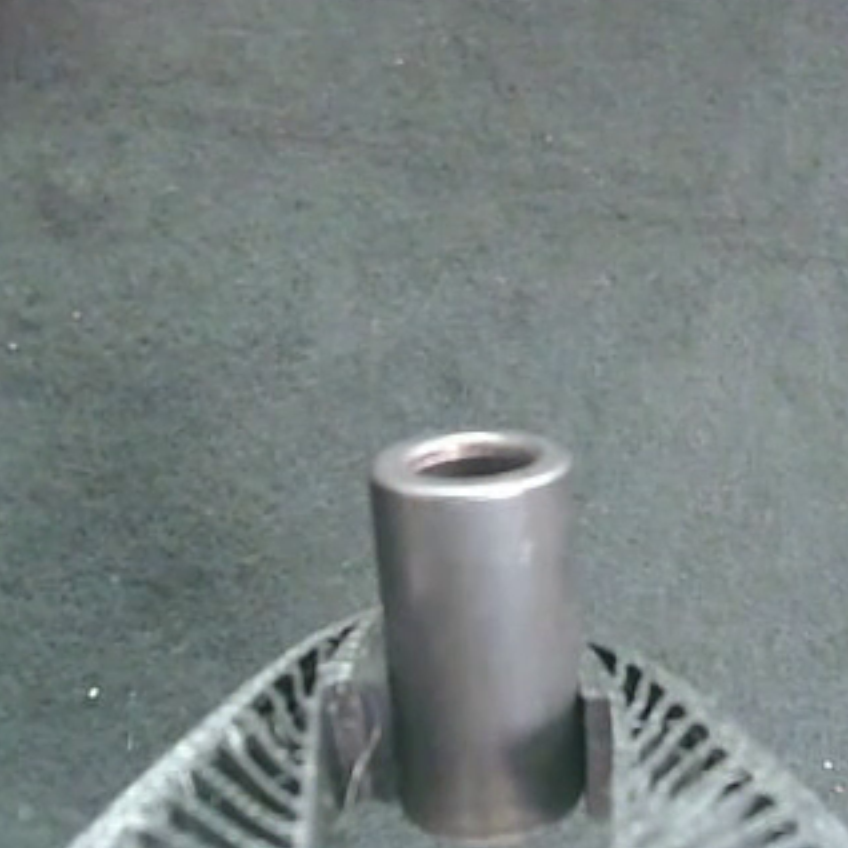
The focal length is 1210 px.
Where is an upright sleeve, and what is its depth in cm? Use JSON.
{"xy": [476, 593], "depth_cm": 10.9}
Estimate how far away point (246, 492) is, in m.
0.200
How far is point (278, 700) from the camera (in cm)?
11.1
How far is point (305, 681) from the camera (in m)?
0.115
